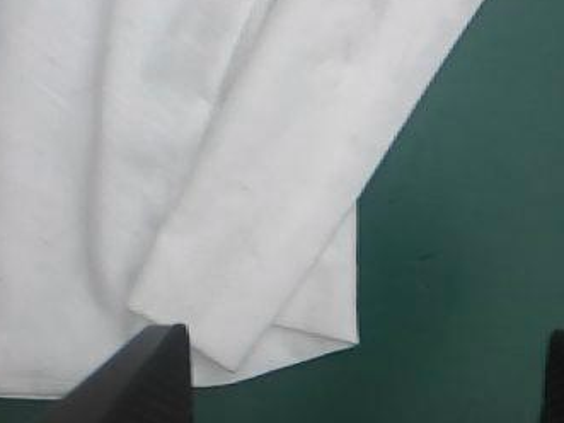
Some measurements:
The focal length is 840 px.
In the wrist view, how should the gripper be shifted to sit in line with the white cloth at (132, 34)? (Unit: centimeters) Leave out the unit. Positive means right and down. [-8.2, -1.1]
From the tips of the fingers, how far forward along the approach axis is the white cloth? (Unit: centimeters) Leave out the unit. 19.2
